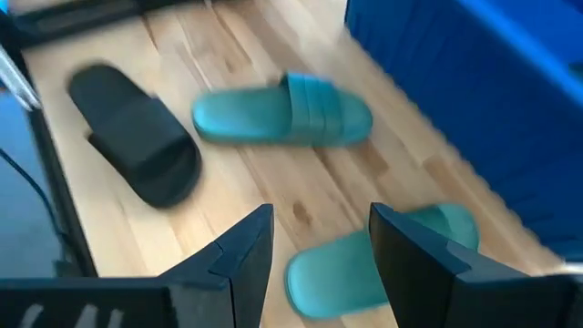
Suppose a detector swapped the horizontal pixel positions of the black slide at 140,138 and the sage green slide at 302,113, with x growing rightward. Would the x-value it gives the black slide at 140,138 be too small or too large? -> too large
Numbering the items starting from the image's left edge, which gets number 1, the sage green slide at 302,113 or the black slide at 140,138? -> the black slide
